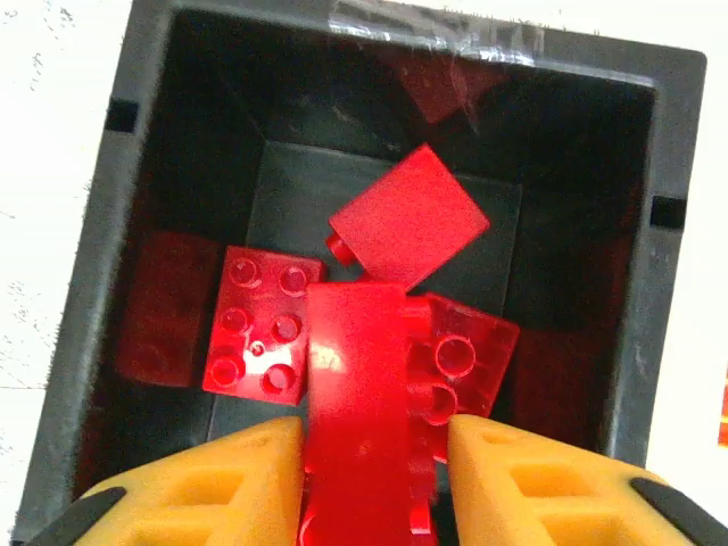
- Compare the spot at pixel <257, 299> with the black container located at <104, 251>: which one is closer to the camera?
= black container located at <104, 251>
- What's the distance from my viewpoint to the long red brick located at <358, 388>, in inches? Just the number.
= 3.5
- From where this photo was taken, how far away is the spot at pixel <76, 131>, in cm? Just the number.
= 17.1
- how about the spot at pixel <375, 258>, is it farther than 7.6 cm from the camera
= yes
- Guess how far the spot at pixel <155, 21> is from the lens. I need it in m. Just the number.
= 0.091
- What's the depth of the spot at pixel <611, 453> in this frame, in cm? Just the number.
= 8.5
